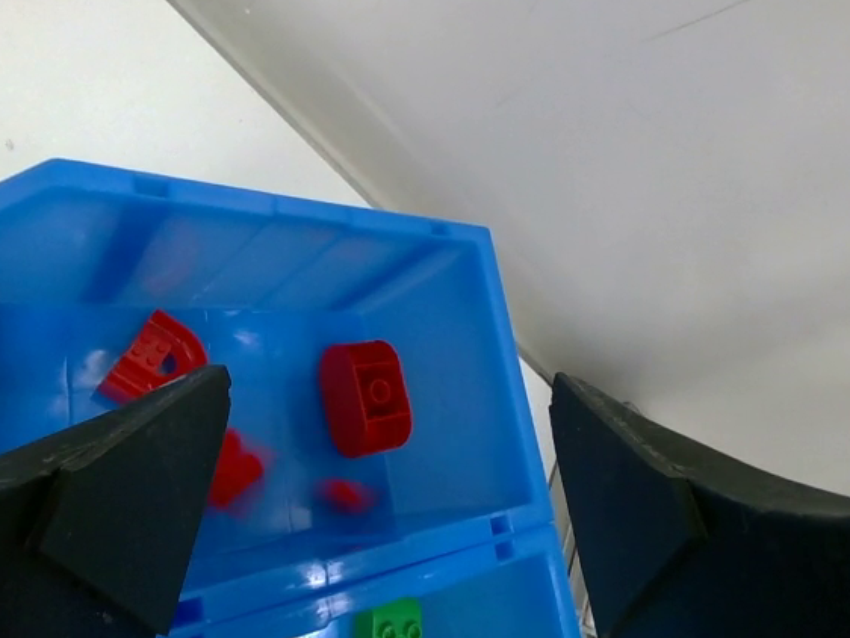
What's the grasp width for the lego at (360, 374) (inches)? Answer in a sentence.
To fit around the lego at (360, 374), the fingers should spread 1.8 in.

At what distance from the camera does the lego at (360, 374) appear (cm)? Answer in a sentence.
The lego at (360, 374) has a depth from the camera of 32.8 cm.

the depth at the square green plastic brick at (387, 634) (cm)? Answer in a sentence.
The distance between the lens and the square green plastic brick at (387, 634) is 30.7 cm.

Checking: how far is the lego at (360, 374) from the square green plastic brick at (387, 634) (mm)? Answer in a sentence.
The vector from the lego at (360, 374) to the square green plastic brick at (387, 634) has a length of 136 mm.

